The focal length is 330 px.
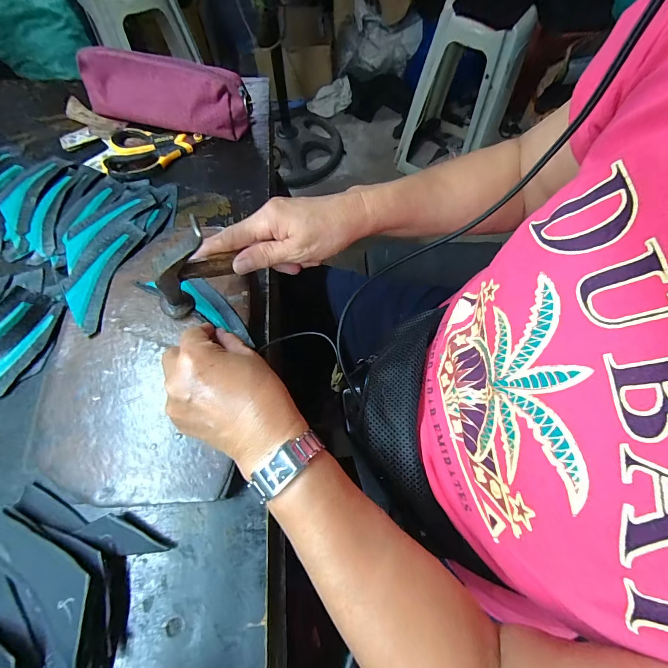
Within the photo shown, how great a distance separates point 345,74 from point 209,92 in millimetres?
1477

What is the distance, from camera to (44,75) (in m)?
1.369

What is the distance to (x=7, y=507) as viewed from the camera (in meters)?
0.272

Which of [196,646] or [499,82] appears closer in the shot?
[196,646]

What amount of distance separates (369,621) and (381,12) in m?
1.985

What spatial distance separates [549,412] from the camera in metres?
0.167

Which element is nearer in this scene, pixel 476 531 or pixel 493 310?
pixel 493 310

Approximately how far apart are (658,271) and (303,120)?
5.577 ft

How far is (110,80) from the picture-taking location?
437 mm

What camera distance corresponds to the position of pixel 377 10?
1.372m

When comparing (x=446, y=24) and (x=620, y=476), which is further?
(x=446, y=24)

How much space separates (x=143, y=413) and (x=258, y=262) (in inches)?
6.45

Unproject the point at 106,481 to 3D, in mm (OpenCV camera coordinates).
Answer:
(-179, 116, 270)

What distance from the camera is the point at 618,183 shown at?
0.533ft

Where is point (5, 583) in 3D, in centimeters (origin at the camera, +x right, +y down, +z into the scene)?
(-23.0, 17.5, 24.5)

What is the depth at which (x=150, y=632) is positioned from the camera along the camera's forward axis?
0.249 m

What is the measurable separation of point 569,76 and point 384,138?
0.728 m

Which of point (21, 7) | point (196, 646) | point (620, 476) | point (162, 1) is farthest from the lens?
point (21, 7)

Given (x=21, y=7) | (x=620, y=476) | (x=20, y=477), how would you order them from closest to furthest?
(x=620, y=476)
(x=20, y=477)
(x=21, y=7)

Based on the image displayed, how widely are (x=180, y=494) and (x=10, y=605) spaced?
12.2 centimetres

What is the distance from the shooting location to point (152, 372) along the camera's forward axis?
1.008 feet

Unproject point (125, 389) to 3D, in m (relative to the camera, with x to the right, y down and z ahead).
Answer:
(-0.185, 0.048, 0.301)

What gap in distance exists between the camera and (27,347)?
329 millimetres
